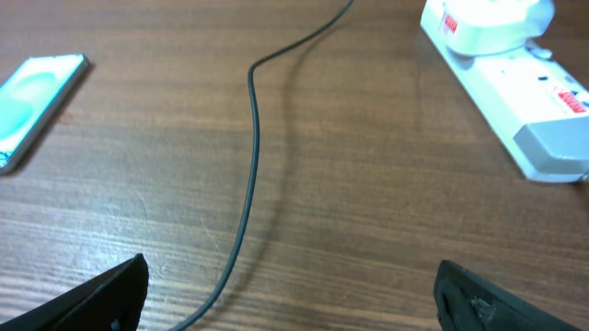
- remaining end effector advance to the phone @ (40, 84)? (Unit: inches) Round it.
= 8
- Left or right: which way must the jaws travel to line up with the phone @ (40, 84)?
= left
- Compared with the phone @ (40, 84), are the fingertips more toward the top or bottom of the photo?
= bottom
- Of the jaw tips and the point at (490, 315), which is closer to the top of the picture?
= the jaw tips
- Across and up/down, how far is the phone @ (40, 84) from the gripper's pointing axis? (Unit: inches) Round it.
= 9 to the left, 1 up
